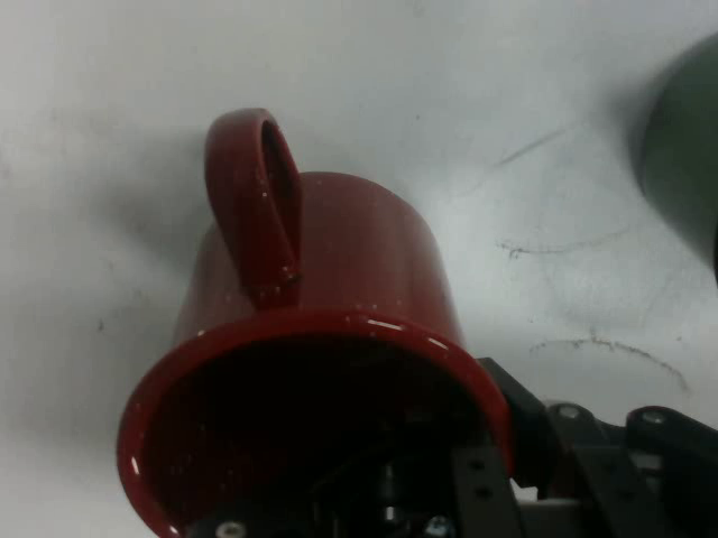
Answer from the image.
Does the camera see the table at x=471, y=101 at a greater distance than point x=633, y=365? No.
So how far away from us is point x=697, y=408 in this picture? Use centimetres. Somewhere near 28.1 centimetres.
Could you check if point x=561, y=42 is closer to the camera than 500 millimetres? Yes.
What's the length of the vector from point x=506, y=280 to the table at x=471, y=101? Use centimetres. I'd say 7.0 centimetres.
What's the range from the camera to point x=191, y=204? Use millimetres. About 249 millimetres.
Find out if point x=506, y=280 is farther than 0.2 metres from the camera Yes.
